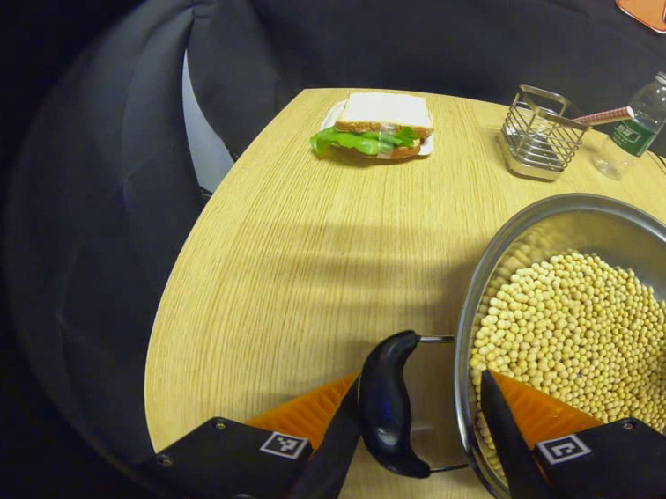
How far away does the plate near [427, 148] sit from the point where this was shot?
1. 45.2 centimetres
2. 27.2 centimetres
2
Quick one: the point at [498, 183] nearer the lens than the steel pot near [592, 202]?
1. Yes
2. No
2
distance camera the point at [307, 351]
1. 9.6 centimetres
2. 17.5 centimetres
2
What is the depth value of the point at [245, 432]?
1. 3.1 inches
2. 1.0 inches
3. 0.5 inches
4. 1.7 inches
1
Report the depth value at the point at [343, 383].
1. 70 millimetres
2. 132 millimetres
2
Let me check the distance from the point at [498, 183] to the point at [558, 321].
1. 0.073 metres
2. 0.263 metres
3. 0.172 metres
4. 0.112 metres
3
